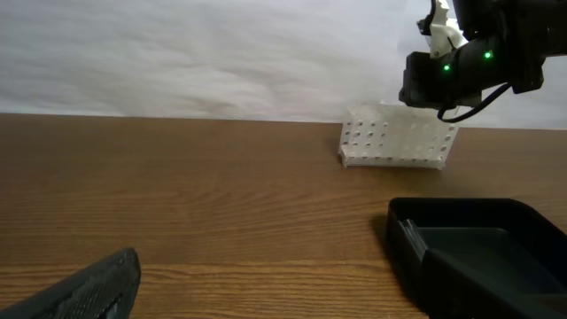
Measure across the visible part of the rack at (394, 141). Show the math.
Actual span ~ 19.1 cm
Opposite edges: (340, 133), (455, 138)
Span in pixels = sqrt((455 - 340)**2 + (138 - 133)**2) = 115 px
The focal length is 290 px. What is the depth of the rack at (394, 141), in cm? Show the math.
Depth = focal length * actual span / span in pixels = 290 * 19.1 / 115 = 48.2 cm
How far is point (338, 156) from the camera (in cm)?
51.9
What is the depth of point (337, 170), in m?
0.477
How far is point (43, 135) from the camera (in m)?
0.520
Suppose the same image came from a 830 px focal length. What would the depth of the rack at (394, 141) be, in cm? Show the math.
Depth = focal length * actual span / span in pixels = 830 * 19.1 / 115 = 137.9 cm
